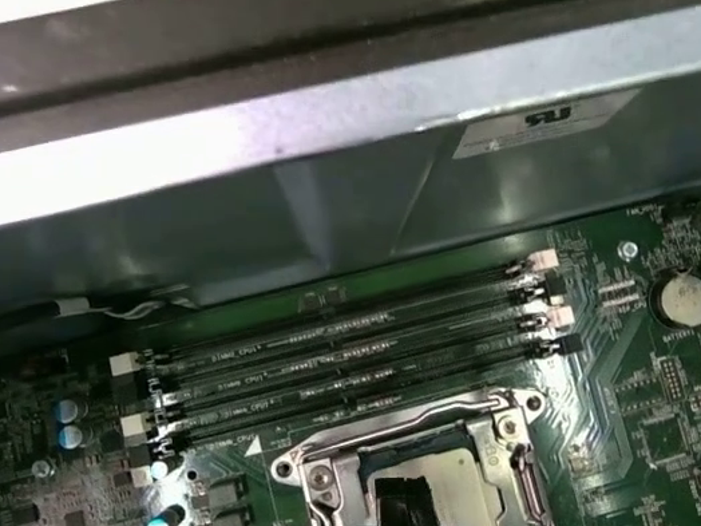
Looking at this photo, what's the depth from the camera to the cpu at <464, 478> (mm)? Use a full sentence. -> The camera is separated from the cpu at <464, 478> by 180 millimeters.
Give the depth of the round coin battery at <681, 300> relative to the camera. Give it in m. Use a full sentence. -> Along the camera's viewing axis, the round coin battery at <681, 300> is 0.192 meters out.
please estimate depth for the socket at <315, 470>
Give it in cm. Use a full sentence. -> From the viewpoint of this photo, the socket at <315, 470> is 18.3 centimeters away.
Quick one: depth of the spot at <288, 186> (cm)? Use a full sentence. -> The distance from the camera to the spot at <288, 186> is 9.6 centimeters.
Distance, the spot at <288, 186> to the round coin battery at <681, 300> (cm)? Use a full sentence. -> The segment joining the spot at <288, 186> and the round coin battery at <681, 300> has a length of 16.8 centimeters.
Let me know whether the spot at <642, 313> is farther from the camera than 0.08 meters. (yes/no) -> Yes
